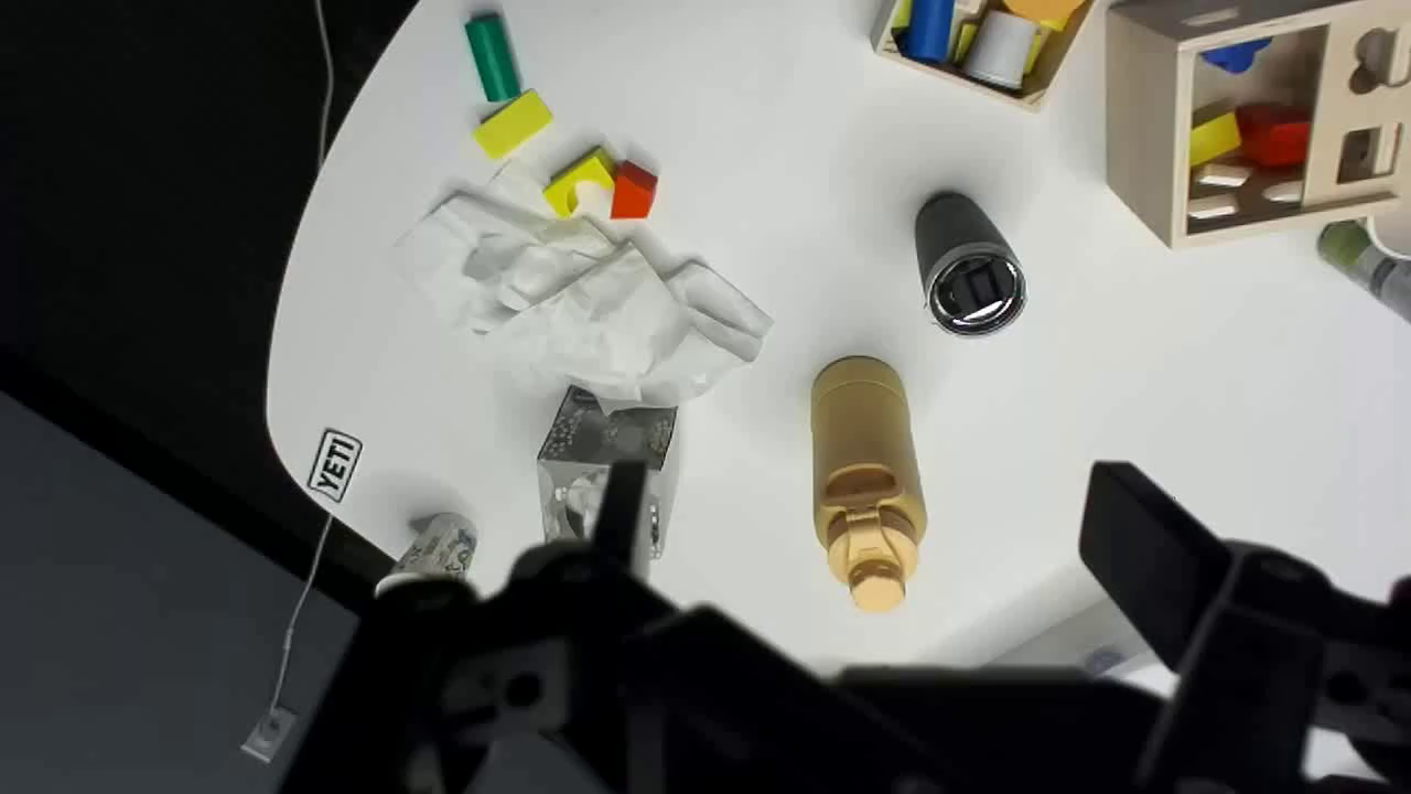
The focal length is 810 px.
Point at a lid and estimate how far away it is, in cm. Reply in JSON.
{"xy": [977, 296], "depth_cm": 59.7}
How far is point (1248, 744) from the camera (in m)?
0.075
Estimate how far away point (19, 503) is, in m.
1.639
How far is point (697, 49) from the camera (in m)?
0.650
